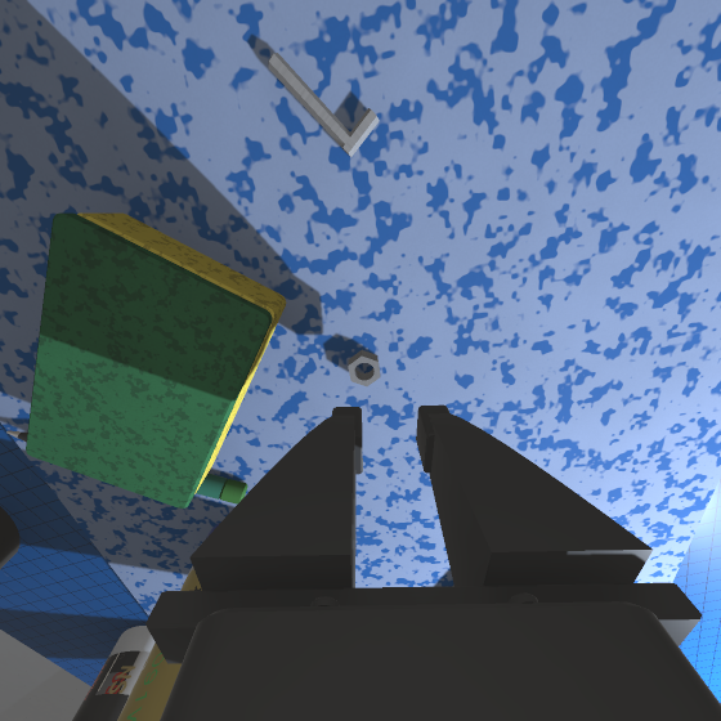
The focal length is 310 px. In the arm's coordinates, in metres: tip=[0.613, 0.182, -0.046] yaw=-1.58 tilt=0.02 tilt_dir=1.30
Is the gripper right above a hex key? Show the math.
Hex key: pixel (321, 110)
Going straight down, the gripper lands at: (384, 384)
Offset right in the image ≈ -0.022 m
Offset up in the image ≈ 0.100 m
Image right, in the arm's axes = (cos(yaw), sin(yaw)) = (cos(-1.58), sin(-1.58)) = (-0.009, -1.000)
Image up, in the arm's axes = (-sin(yaw), cos(yaw)) = (1.000, -0.009)
Move = offset right * image right + offset up * image up = -0.022 * (-0.009, -1.000) + 0.100 * (1.000, -0.009) = (0.100, 0.021) m
New position = tip + move = (0.613, 0.182) + (0.100, 0.021) = (0.713, 0.203) m
Distance to move = sqrt(0.100^2 + 0.021^2) = 0.102 m
Lined up (within 0.02 m)? 0.102 >= 0.02, so no
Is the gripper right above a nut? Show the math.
Nut: pixel (359, 375)
Going straight down, the gripper lands at: (384, 384)
Offset right in the image ≈ -0.011 m
Offset up in the image ≈ 0.006 m
Image right, in the arm's axes = (cos(yaw), sin(yaw)) = (cos(-1.58), sin(-1.58)) = (-0.009, -1.000)
Image up, in the arm's axes = (-sin(yaw), cos(yaw)) = (1.000, -0.009)
Move = offset right * image right + offset up * image up = -0.011 * (-0.009, -1.000) + 0.006 * (1.000, -0.009) = (0.006, 0.011) m
New position = tip + move = (0.613, 0.182) + (0.006, 0.011) = (0.619, 0.193) m
Distance to move = sqrt(0.006^2 + 0.011^2) = 0.013 m
Lined up (within 0.02 m)? 0.013 < 0.02, so yes
